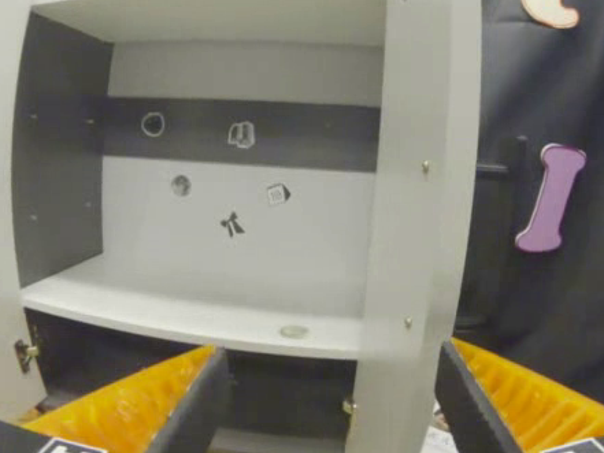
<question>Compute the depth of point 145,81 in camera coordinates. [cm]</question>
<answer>Point 145,81 sits about 71.8 centimeters away.</answer>
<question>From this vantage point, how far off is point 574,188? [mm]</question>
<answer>Close to 927 millimeters.</answer>
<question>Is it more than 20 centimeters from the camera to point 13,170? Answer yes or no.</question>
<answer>yes</answer>
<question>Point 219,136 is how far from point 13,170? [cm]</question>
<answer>Around 35.9 centimeters.</answer>
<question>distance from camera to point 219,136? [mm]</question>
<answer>Roughly 731 millimeters from the viewpoint.</answer>
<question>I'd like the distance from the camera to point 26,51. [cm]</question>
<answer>45.2 centimeters, roughly.</answer>
